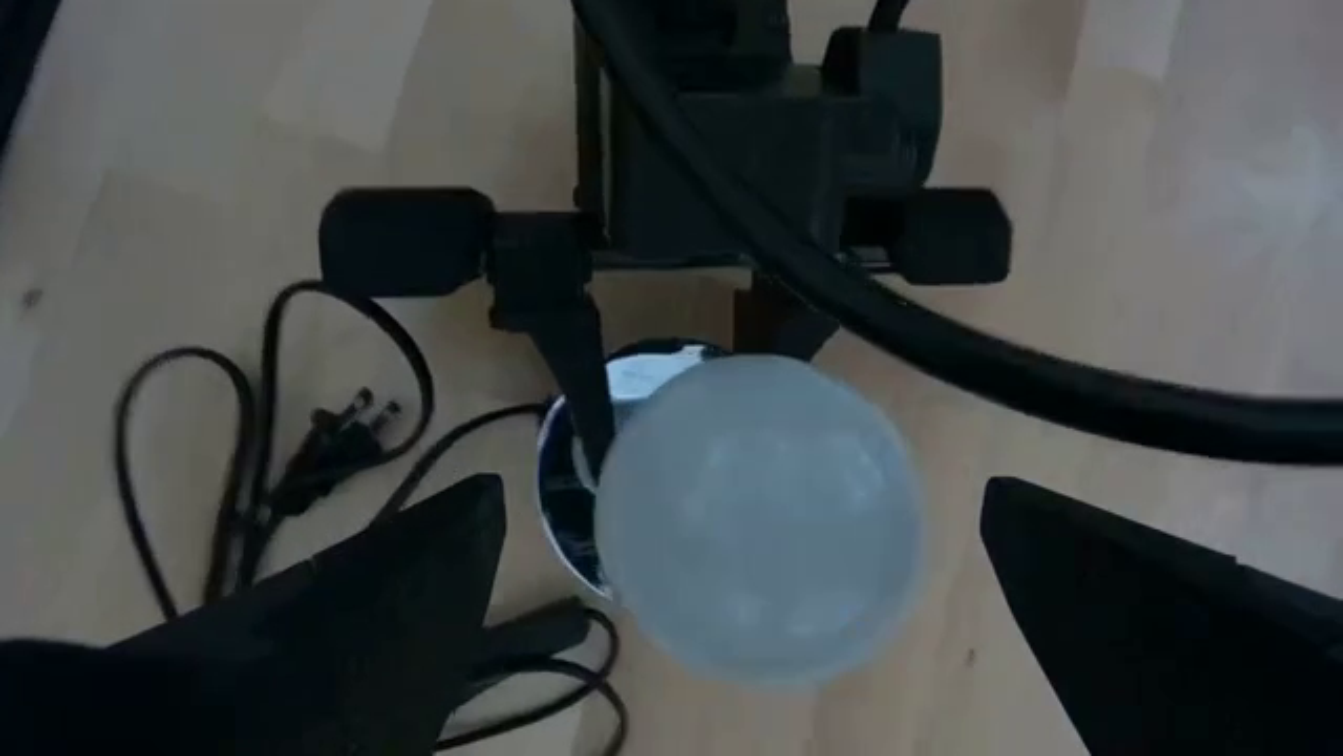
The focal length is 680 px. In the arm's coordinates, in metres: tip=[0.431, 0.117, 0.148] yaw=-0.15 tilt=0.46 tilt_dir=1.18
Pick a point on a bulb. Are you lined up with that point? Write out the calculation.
Bulb: pixel (756, 515)
Where the gripper would land: (726, 491)
Gap right in the picture ≈ 0.006 m
Gap up in the picture ≈ -0.004 m
Picture right, in the arm's axes = (cos(yaw), sin(yaw)) = (cos(-0.15), sin(-0.15)) = (0.989, -0.149)
Picture up, in the arm's axes = (-sin(yaw), cos(yaw)) = (0.149, 0.989)
Move = gap right × picture right + gap up × picture up = 0.006 × (0.989, -0.149) + (-0.004) × (0.149, 0.989) = (0.005, -0.005) m
Target = tip + move = (0.431, 0.117) + (0.005, -0.005) = (0.436, 0.112) m
Distance to move = √(0.005² + (-0.005)²) = 0.007 m
Lined up (within 0.02 m)? 0.007 < 0.02, so yes
